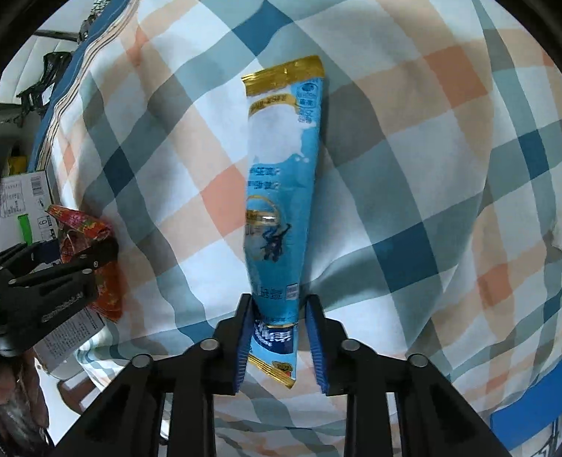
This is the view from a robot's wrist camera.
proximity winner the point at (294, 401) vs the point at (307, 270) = The point at (307, 270).
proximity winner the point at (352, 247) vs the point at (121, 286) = The point at (352, 247).
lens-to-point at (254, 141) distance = 96mm.
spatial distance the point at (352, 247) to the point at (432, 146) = 66mm.
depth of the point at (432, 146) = 88mm.
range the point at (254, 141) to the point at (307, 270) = 69mm.
